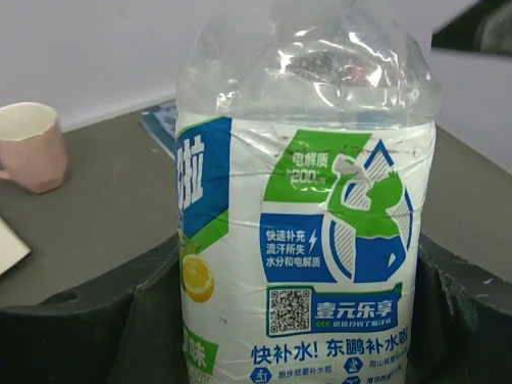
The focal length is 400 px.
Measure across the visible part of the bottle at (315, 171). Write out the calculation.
Actual size: about 5.5 cm
Edge pixels: (177, 171), (428, 171)
Apparent size = 428 - 177 = 251 px
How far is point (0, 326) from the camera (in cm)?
4.5
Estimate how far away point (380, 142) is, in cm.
8.1
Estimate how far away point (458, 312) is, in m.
0.076
